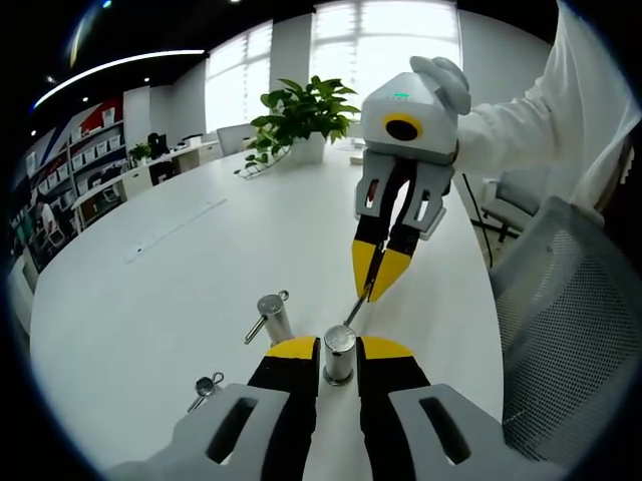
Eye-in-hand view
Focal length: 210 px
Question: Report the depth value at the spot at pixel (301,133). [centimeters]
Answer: 66.3 centimeters

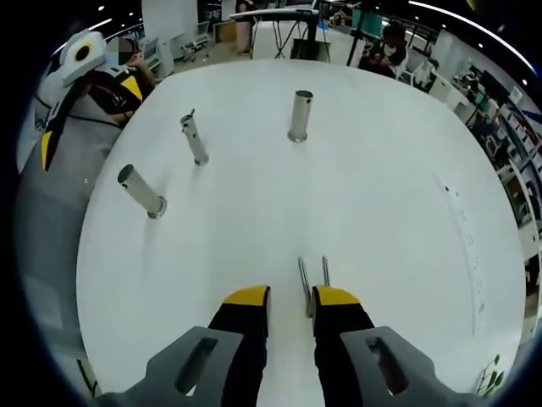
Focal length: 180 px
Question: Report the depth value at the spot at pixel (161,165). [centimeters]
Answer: 19.0 centimeters

